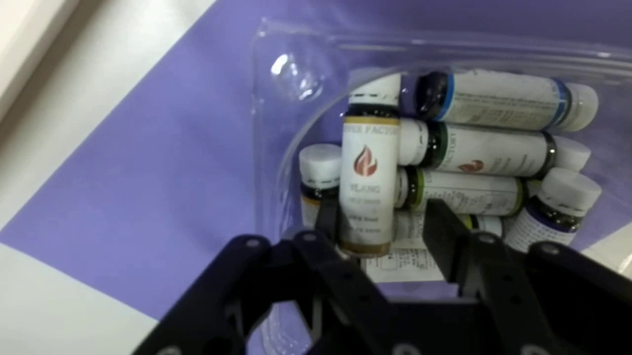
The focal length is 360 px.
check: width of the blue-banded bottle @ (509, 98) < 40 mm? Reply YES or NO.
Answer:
YES.
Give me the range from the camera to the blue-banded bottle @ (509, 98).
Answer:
154 mm.
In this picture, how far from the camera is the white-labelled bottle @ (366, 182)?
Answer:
148 mm.
